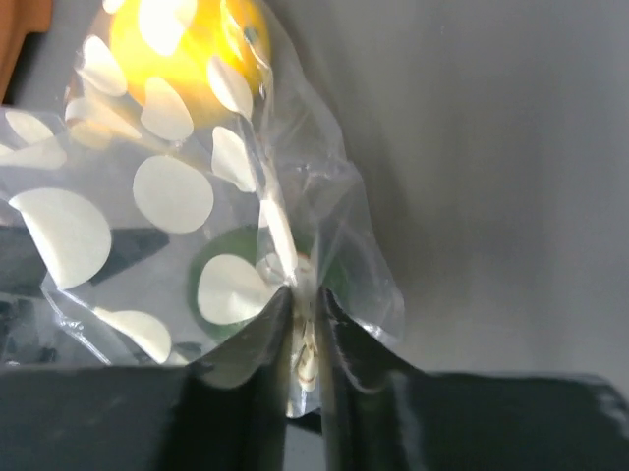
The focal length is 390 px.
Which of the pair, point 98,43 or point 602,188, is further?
point 98,43

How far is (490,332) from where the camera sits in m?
0.166

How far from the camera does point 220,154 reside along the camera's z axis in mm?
179

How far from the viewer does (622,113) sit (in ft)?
0.408

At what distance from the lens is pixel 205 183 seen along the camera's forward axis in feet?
0.594

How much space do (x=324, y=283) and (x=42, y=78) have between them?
1.207 ft

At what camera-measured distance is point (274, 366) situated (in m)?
0.076

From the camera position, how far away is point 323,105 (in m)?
0.188

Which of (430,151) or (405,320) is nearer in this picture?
(430,151)

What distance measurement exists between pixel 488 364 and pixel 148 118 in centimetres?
19.7

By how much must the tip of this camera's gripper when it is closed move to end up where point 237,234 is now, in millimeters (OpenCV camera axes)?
(-31, -22, 24)

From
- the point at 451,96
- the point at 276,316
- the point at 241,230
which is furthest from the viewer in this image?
the point at 241,230

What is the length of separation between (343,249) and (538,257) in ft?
0.257

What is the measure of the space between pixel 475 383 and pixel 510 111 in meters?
0.139

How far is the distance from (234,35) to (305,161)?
0.063 m

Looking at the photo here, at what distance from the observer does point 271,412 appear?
7.1 cm

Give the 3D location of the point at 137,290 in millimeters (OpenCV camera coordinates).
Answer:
(-74, 22, 160)

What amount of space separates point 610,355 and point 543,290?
32mm

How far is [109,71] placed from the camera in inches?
7.52

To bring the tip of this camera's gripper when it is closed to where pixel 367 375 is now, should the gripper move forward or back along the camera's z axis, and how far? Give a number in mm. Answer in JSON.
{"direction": "back", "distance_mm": 81}

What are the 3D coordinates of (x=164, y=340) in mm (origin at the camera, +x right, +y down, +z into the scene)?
(-60, 41, 153)

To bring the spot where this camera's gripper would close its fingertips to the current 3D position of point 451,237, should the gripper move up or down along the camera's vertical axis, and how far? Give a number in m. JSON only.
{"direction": "up", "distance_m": 0.021}

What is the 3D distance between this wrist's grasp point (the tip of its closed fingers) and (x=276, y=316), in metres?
0.043

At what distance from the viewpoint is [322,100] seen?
0.616ft

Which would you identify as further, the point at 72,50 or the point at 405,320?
the point at 72,50

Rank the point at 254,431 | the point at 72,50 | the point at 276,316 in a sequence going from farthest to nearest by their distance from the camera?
1. the point at 72,50
2. the point at 276,316
3. the point at 254,431

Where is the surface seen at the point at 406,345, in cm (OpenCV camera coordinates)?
(4.6, 5.4, 19.3)
